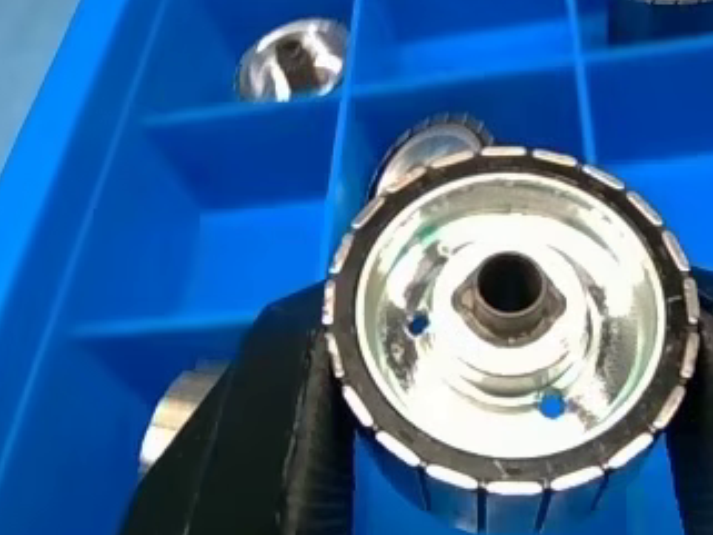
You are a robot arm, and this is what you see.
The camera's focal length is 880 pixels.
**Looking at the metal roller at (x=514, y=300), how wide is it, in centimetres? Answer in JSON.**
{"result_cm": 3.8}

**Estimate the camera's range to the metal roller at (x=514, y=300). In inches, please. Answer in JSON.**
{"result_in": 3.7}

